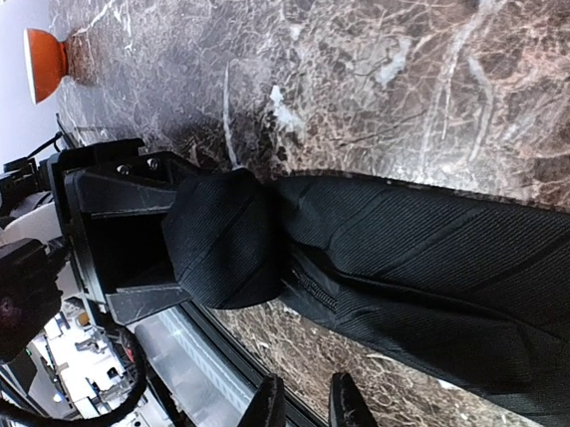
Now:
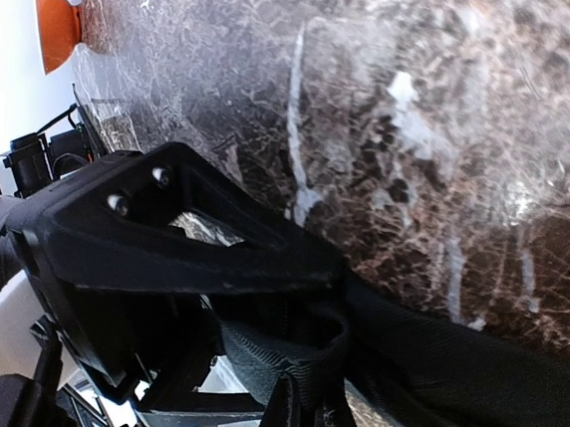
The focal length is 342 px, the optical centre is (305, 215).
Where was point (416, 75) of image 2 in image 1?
[281, 86]
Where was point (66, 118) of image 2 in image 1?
[52, 145]
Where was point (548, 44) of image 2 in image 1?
[334, 57]
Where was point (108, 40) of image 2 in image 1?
[95, 73]
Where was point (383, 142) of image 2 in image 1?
[270, 127]
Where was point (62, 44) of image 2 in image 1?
[50, 76]
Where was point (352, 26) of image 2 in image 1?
[251, 63]
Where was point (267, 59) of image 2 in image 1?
[210, 85]
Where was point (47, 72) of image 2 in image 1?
[37, 101]
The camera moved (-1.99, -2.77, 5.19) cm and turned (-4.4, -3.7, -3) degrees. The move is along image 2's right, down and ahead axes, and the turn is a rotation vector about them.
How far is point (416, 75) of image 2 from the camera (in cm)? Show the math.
In image 1: (281, 86)
Lens distortion: too large to triangulate
Depth: about 5.9 cm
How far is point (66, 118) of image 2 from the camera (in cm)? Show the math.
In image 1: (52, 145)
Lens distortion: too large to triangulate
Depth: about 45.1 cm
